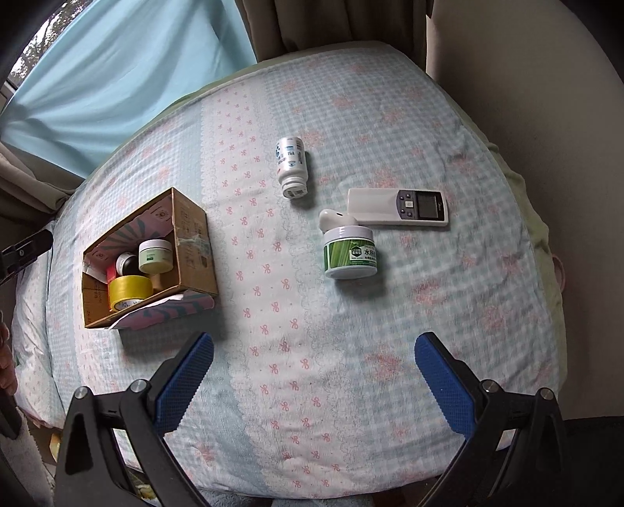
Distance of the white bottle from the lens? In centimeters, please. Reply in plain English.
Maybe 35.6 cm.

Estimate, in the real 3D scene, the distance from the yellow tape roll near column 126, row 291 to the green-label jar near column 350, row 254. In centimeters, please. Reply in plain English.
It comes to 37.2 cm.

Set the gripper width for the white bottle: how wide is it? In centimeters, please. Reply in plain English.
Looks like 4.5 cm.

